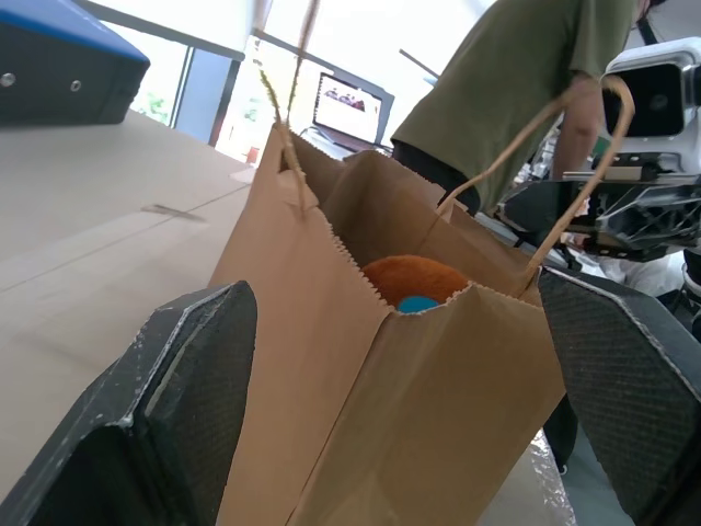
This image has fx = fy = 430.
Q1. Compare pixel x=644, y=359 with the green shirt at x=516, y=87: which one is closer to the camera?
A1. pixel x=644, y=359

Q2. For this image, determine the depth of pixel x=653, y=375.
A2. around 6.2 cm

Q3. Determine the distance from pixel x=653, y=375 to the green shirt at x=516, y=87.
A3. around 98.9 cm

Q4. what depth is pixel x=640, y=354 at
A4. around 6.4 cm

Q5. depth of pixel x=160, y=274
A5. around 34.4 cm

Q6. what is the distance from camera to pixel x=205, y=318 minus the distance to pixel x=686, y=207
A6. around -14.2 cm

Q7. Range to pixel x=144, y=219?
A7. around 41.3 cm

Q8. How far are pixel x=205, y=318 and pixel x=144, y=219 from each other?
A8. around 38.5 cm

